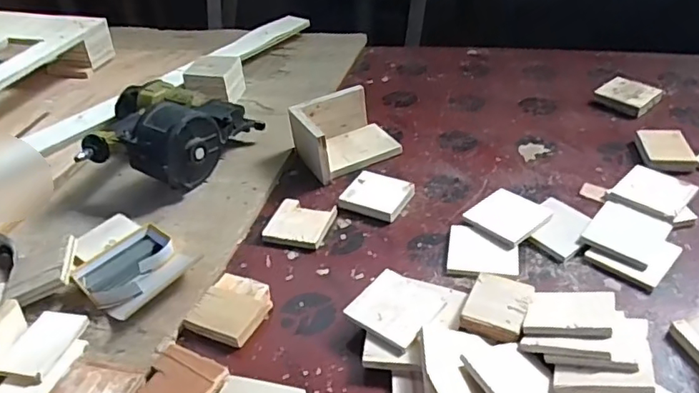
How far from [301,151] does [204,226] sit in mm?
219

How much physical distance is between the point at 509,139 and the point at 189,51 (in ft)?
2.58

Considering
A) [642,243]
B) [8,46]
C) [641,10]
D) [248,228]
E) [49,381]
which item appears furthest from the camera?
[641,10]

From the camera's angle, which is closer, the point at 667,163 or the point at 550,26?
the point at 667,163

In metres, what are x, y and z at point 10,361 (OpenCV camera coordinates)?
(-0.383, 0.186, 0.635)

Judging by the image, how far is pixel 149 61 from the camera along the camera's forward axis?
1277 mm

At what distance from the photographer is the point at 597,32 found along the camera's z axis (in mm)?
2137

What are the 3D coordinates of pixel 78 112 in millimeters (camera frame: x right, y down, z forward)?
(-520, -161, 1079)

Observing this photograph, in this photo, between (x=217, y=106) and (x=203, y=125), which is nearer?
(x=203, y=125)

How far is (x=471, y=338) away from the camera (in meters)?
0.62

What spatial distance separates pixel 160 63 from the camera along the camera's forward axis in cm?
127.6

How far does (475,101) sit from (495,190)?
0.27 meters

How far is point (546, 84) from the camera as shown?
1090mm

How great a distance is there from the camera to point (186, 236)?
0.82m

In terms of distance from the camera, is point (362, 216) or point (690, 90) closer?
point (362, 216)

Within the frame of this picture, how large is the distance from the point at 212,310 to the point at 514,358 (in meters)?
0.35

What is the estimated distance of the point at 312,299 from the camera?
2.332 feet

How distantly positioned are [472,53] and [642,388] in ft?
2.79

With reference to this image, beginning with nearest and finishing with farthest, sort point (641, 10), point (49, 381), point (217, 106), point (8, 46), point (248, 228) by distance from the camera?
point (49, 381) → point (248, 228) → point (217, 106) → point (8, 46) → point (641, 10)

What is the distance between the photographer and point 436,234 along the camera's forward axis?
787 mm

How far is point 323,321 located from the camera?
68.0 cm

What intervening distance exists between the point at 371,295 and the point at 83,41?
906 mm

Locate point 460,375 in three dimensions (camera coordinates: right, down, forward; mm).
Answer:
(111, 180, 565)
